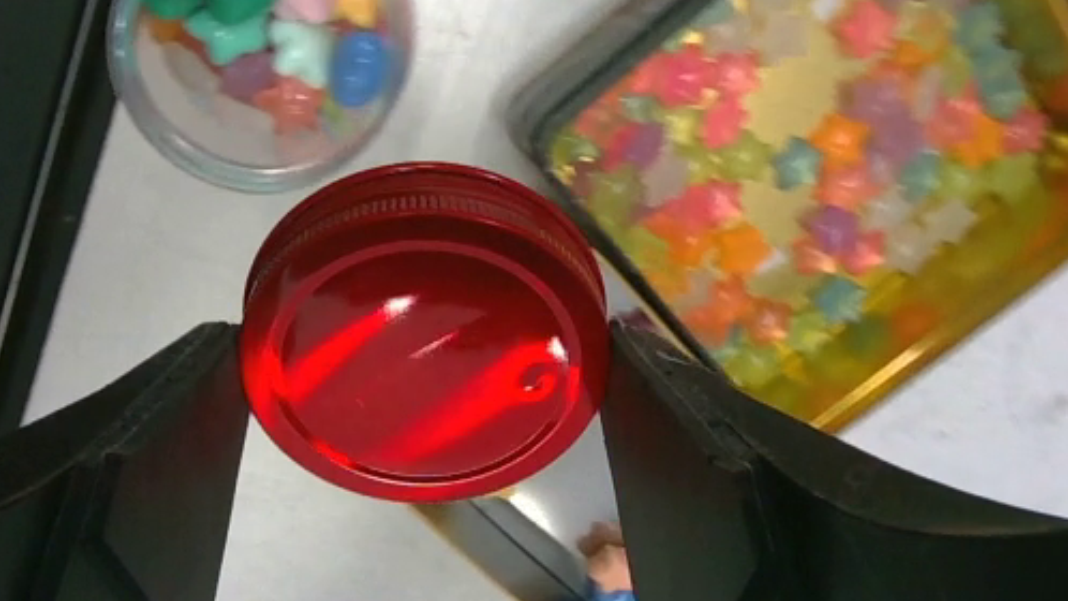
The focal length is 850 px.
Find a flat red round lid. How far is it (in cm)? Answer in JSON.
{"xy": [425, 327], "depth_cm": 13.5}
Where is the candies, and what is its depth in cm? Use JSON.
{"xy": [262, 3], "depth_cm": 22.6}
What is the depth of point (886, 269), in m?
0.348
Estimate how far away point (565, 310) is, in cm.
13.3
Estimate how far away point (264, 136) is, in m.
0.240
